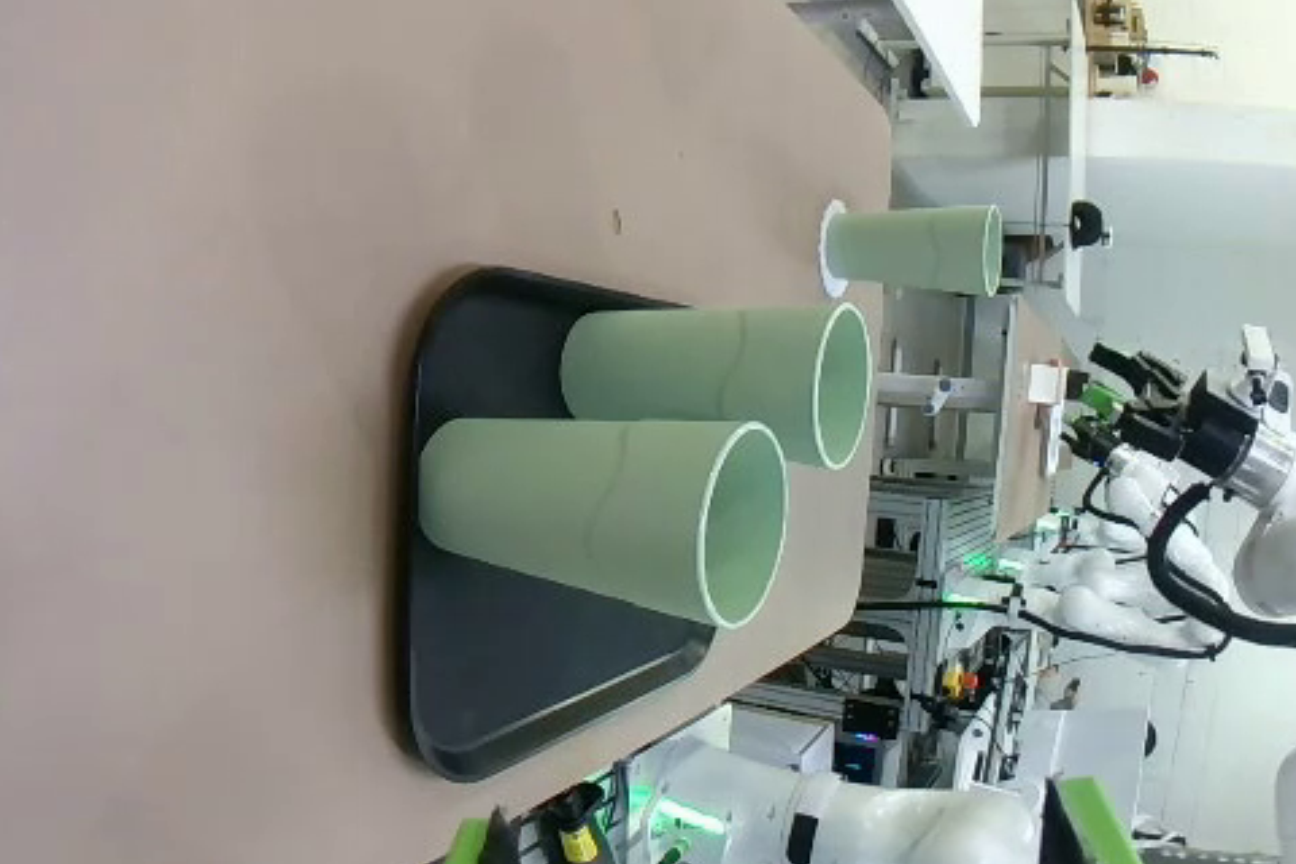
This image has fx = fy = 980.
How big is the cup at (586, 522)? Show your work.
Real span ≈ 17.0 cm
Endpoints: (418, 520), (783, 525)
Span in pixels = √((783 - 418)² + (525 - 520)²) = 365 px
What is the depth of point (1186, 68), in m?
3.83
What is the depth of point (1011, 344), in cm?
225.8
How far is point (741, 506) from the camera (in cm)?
44.9
